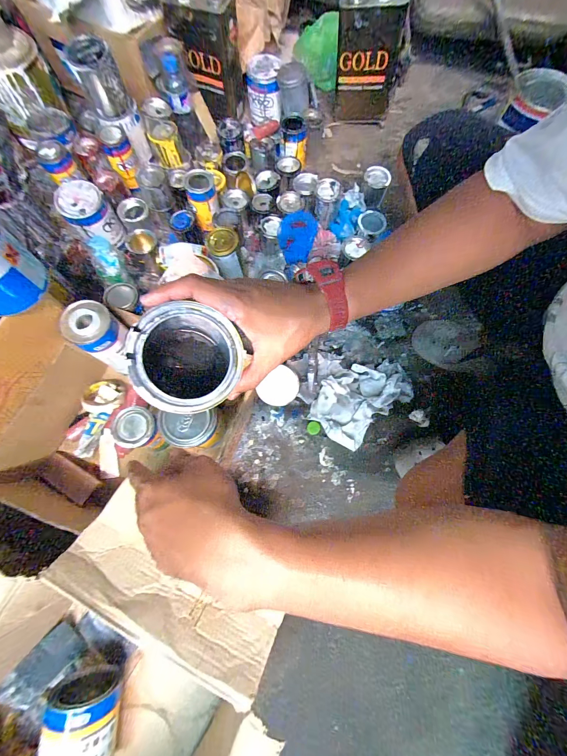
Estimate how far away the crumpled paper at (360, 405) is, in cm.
66.2
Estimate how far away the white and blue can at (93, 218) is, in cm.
71.5
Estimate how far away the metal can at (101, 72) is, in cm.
69.0
